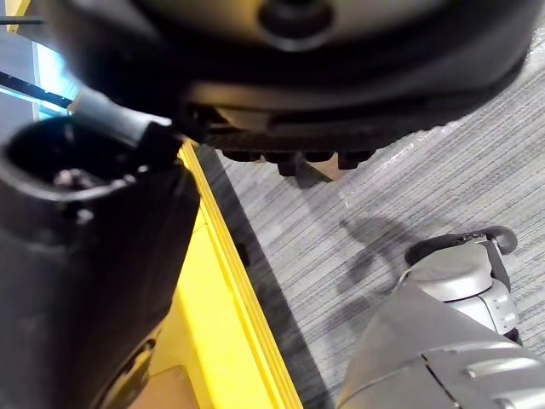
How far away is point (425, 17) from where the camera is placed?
0.133ft

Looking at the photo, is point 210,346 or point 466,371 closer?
point 466,371

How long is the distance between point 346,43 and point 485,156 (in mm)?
681

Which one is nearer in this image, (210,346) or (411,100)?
(411,100)

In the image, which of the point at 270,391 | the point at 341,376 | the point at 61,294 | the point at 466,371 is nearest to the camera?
the point at 61,294

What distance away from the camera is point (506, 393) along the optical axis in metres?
0.14

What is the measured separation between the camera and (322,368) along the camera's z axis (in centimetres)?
67.1

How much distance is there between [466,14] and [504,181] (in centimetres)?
66.5

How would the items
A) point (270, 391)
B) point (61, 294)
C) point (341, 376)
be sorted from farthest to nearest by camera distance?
point (341, 376) > point (270, 391) > point (61, 294)

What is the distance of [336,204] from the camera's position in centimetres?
70.9

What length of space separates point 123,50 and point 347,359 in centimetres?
74.7

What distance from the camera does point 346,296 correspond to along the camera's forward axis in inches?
26.17

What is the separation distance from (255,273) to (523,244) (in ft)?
2.12

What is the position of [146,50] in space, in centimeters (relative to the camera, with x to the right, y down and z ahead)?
(-2.1, -2.6, 4.2)

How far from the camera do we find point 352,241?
0.68 meters

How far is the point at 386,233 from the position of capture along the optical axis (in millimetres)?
638

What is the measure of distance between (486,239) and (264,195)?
0.56 m

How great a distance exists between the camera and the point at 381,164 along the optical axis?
2.175 ft

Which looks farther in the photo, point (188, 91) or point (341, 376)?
point (341, 376)

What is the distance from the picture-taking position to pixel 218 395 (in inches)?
21.43

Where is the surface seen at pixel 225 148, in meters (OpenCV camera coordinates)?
(-0.015, -0.017, 0.072)

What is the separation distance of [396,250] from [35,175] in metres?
0.67

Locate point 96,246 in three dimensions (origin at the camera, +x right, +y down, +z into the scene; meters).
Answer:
(-0.032, 0.006, 0.046)
